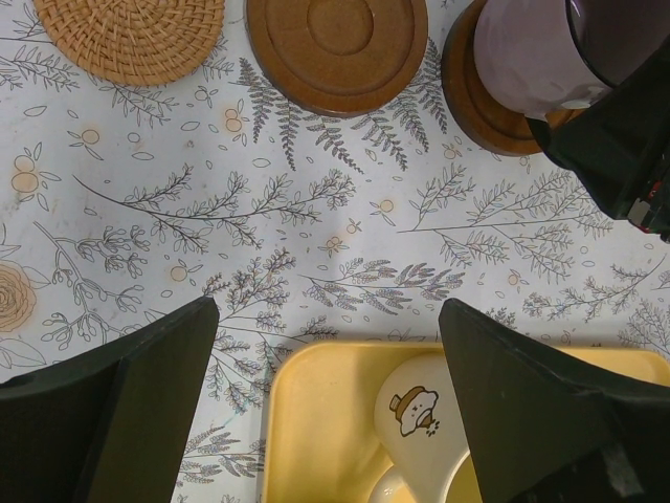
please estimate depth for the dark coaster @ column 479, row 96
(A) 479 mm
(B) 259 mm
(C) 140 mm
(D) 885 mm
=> B
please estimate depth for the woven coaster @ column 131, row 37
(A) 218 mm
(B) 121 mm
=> A
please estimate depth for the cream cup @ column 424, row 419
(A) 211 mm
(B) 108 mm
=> A
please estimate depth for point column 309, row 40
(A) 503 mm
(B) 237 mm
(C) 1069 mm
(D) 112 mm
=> B
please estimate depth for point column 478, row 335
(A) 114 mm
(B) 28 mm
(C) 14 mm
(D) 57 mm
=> A
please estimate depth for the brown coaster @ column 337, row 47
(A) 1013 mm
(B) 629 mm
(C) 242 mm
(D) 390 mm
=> C
